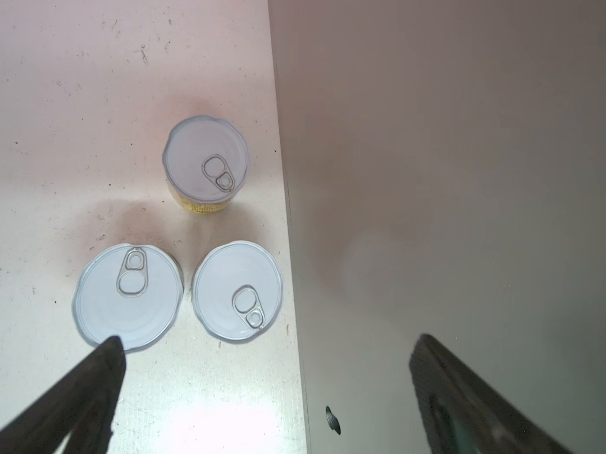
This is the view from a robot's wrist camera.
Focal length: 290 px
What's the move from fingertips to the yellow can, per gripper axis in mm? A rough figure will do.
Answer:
48 millimeters left / 2 millimeters up / 178 millimeters forward
